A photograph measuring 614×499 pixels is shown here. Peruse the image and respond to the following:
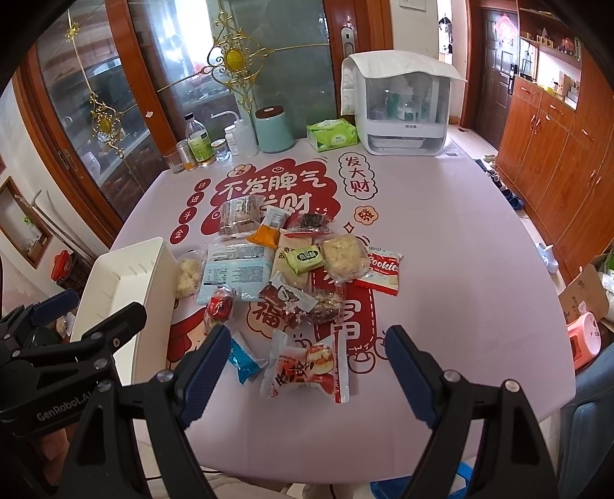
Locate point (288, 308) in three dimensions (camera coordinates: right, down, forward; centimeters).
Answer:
(-2.8, 6.3, 33.1)

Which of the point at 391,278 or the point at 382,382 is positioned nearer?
the point at 382,382

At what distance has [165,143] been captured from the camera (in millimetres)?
689

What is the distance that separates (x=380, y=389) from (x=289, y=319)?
6.38 inches

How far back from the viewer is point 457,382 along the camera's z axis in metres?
0.069

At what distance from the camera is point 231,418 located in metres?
0.273

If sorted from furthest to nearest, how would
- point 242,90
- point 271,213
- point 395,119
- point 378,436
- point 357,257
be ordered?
point 242,90, point 395,119, point 271,213, point 357,257, point 378,436

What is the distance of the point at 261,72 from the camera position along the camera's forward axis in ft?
1.793

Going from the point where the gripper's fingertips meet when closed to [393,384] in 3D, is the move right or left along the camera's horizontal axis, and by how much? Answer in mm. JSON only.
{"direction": "right", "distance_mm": 116}

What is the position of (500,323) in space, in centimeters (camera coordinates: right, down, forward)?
(32.7, 9.9, 29.0)

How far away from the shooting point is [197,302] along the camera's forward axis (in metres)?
0.379

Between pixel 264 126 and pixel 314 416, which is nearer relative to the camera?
pixel 314 416

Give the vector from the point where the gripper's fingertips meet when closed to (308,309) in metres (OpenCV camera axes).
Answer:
(0.000, 0.027, 0.200)

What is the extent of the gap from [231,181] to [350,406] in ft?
2.016

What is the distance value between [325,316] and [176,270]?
30.1 cm

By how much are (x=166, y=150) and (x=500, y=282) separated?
3.598 feet

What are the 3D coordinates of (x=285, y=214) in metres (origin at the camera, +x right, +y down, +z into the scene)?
(-0.047, -0.103, 0.477)

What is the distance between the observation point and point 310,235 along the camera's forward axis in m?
0.423

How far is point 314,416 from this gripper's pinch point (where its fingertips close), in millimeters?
217

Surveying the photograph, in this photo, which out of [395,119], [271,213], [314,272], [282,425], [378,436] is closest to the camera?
[378,436]

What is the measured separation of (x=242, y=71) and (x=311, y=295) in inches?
28.04

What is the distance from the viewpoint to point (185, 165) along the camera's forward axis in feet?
2.315

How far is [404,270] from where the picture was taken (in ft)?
1.246

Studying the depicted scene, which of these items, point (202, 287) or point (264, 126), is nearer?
point (202, 287)

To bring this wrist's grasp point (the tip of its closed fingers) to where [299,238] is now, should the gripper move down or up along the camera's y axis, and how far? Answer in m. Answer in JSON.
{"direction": "up", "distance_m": 0.083}

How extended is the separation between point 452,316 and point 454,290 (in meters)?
0.049

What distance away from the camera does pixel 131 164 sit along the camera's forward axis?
1275 mm
